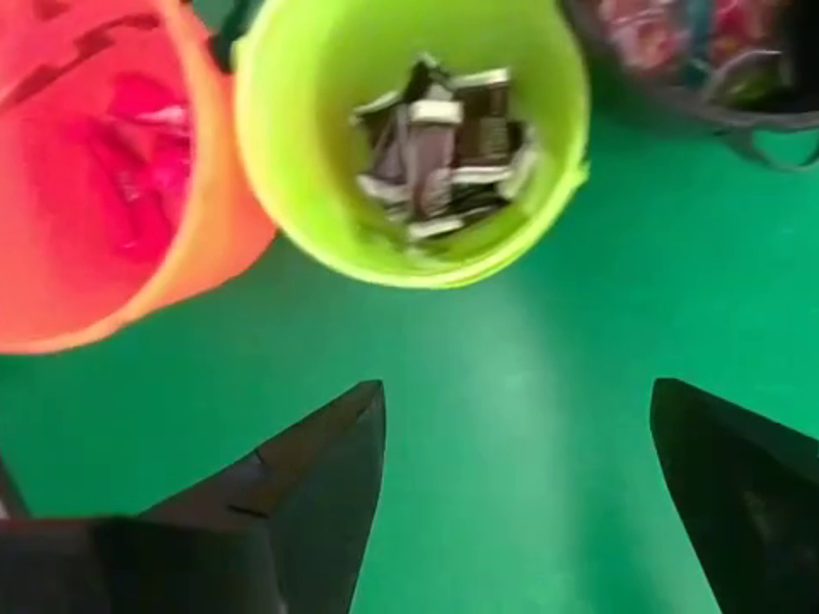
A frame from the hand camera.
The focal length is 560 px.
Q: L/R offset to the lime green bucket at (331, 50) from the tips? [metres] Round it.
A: Left: 0.08 metres
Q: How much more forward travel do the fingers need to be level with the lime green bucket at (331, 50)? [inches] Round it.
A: 8 inches
